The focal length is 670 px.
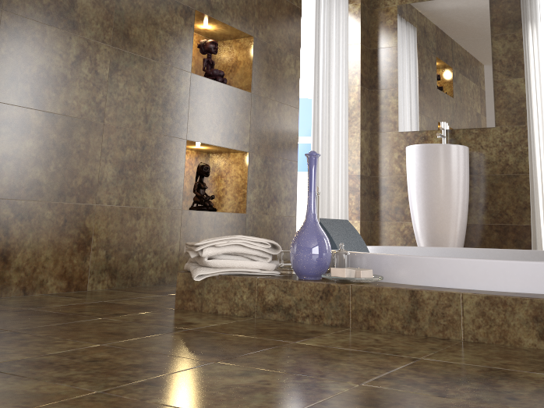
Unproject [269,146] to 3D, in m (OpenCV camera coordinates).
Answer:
(-0.02, -0.36, 4.22)

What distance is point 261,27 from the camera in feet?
13.5

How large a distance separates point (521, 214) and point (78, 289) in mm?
3267

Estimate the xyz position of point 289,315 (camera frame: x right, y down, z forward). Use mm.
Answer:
(56, 335, 2212)

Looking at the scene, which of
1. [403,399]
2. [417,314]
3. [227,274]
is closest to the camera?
[403,399]

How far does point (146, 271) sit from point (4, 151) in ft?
3.19

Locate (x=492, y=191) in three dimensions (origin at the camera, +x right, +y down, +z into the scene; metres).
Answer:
(1.63, -0.09, 5.03)

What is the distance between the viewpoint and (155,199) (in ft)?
11.0

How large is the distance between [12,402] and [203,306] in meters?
1.24

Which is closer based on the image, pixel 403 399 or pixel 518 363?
pixel 403 399

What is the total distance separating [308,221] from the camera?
7.40 ft

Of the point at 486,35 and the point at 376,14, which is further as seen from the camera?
the point at 376,14

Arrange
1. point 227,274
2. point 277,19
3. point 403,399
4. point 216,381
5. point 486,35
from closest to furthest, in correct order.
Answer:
point 403,399, point 216,381, point 227,274, point 277,19, point 486,35

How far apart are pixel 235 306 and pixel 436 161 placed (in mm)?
2878

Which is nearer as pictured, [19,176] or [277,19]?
[19,176]

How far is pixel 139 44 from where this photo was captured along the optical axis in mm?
3202

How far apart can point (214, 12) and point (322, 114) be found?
51.4 inches

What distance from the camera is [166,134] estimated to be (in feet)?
11.1

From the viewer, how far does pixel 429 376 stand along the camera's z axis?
1.45m

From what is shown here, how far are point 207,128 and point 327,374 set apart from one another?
2.41 metres

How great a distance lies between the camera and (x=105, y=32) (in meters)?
3.01

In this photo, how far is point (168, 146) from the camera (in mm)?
3414

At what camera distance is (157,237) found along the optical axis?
3.37m
